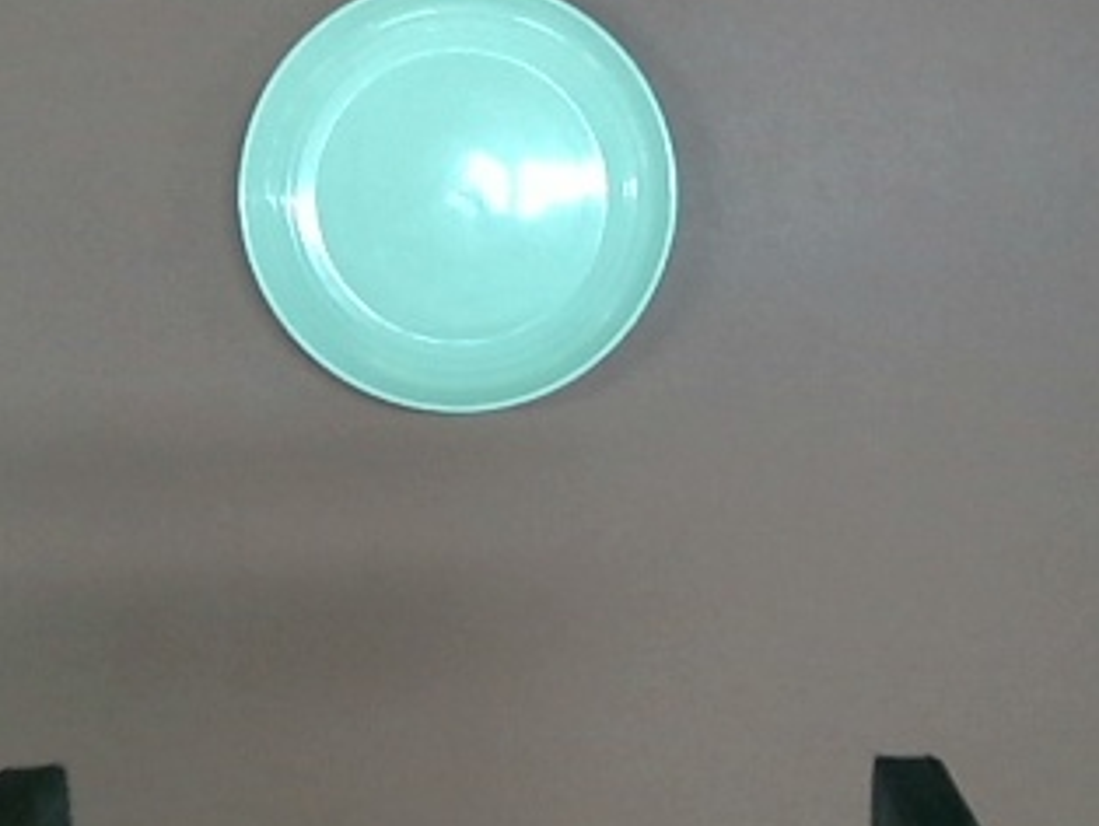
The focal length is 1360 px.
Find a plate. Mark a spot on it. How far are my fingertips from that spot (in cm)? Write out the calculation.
Where the fingertips would meet: pixel (472, 782), depth ≈ 16.4 cm
Plate: pixel (456, 152), depth ≈ 63.5 cm
Ahead = object depth - fingertip depth = 63.5 - 16.4 = 47.1 cm
Right of the fingertips ≈ -3.8 cm
Down from the fingertips ≈ -12.4 cm
Total distance = √(ahead² + right² + down²) = √(47.1² + (-3.8)² + (-12.4)²) = 48.9 cm
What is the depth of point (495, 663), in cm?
64.2
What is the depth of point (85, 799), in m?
0.638
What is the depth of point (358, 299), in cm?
63.4
